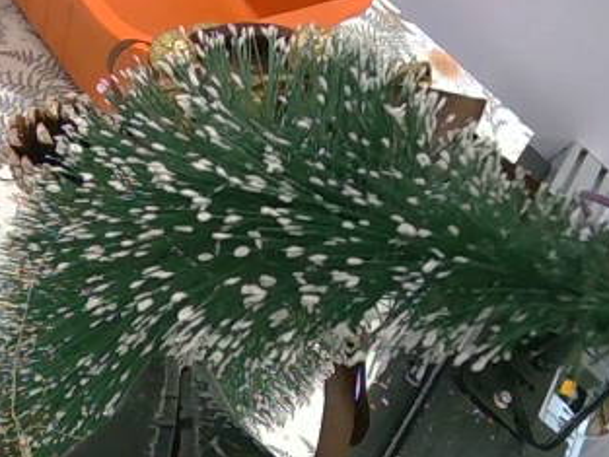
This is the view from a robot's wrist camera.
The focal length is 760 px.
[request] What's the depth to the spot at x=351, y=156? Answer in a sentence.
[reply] Measured from the camera, the spot at x=351, y=156 is 11cm away.
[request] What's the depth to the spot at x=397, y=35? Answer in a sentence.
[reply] Measured from the camera, the spot at x=397, y=35 is 85cm away.
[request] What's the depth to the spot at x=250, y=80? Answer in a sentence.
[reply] Measured from the camera, the spot at x=250, y=80 is 14cm away.
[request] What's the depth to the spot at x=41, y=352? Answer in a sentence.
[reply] Measured from the camera, the spot at x=41, y=352 is 15cm away.
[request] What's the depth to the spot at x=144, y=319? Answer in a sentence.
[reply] Measured from the camera, the spot at x=144, y=319 is 13cm away.
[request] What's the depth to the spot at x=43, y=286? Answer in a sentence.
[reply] Measured from the camera, the spot at x=43, y=286 is 15cm away.
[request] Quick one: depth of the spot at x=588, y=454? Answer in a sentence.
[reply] In camera coordinates, the spot at x=588, y=454 has a depth of 65cm.
